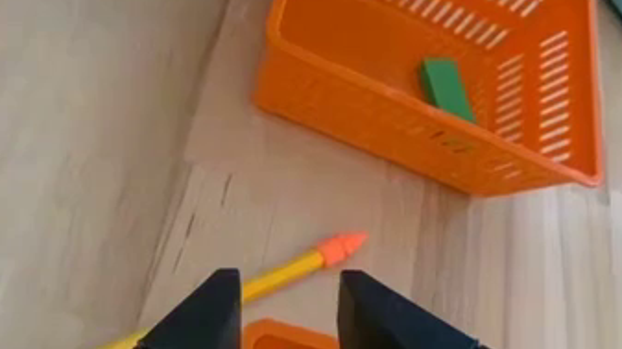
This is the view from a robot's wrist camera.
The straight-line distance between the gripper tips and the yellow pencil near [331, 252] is 0.138 m.
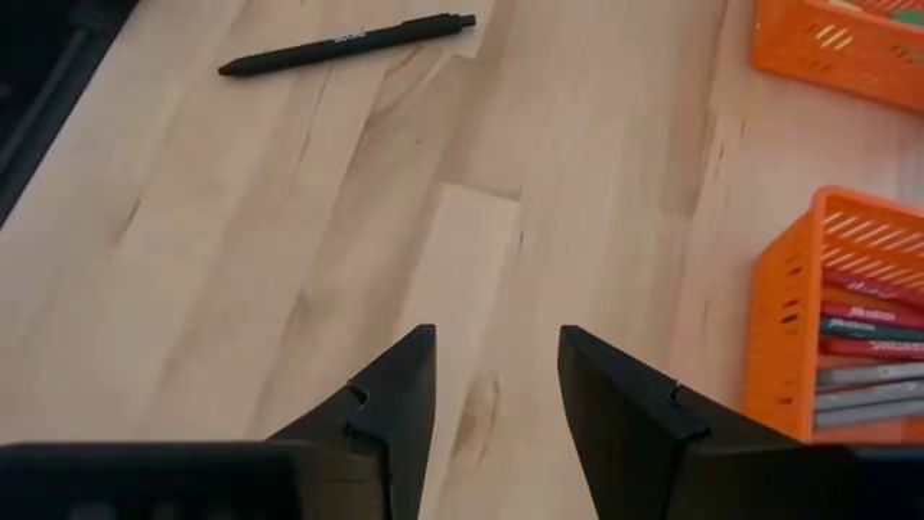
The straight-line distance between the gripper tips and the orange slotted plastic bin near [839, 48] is 0.269 m.
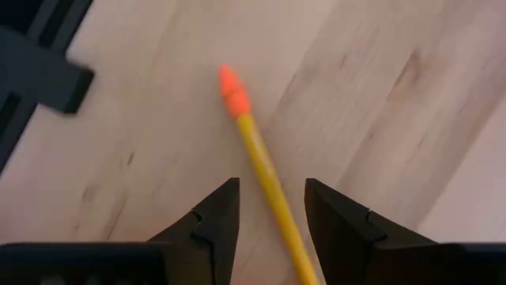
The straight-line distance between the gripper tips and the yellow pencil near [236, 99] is 0.045 m.
